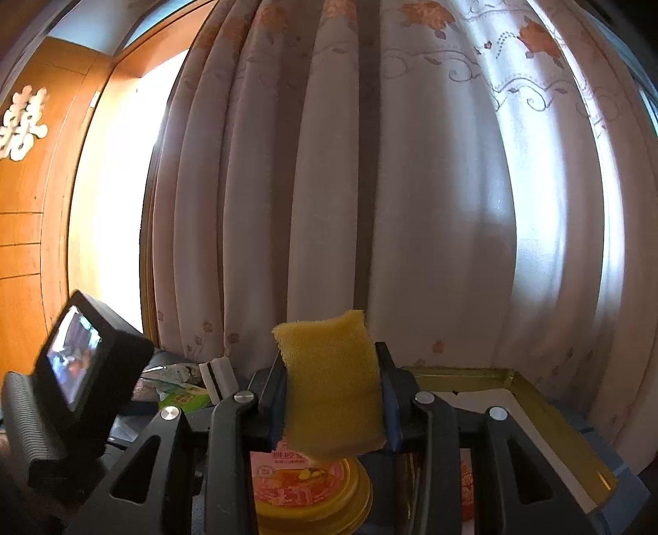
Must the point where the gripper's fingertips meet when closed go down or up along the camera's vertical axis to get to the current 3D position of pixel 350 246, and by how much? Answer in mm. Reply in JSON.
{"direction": "up", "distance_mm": 80}

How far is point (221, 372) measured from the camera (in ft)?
0.837

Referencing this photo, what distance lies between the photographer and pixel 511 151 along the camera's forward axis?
256mm

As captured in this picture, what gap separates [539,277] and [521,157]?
172mm

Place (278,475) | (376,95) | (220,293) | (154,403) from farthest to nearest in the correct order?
(220,293)
(376,95)
(154,403)
(278,475)

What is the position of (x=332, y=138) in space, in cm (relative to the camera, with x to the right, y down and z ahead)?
(0.1, -17.6, 27.0)

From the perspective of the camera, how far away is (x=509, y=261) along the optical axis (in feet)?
0.869

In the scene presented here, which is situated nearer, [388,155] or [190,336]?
[388,155]

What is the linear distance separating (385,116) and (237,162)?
0.199 metres

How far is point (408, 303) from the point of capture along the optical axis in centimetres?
30.5

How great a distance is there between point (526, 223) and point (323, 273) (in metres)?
0.282

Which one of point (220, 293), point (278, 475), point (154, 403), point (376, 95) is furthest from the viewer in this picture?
point (220, 293)

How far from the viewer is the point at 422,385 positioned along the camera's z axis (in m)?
0.328

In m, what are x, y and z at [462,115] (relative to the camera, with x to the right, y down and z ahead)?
(0.166, -0.216, 0.237)

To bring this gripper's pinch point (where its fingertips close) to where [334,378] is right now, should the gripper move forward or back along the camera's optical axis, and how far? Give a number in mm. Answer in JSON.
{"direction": "back", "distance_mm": 39}

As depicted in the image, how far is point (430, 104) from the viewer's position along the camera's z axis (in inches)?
9.70

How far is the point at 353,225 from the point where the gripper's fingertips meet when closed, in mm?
192

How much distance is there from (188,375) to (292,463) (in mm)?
206

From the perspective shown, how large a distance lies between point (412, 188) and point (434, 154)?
5.5 centimetres

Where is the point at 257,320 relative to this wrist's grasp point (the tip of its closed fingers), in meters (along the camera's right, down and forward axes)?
(-0.104, 0.014, 0.206)

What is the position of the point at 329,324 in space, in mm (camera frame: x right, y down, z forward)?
(-1, 17, 102)

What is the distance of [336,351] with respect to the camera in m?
0.096

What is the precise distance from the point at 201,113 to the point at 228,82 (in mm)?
73

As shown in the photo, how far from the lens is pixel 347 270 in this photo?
30.1 centimetres

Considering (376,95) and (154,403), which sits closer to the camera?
(154,403)

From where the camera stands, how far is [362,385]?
0.294 feet
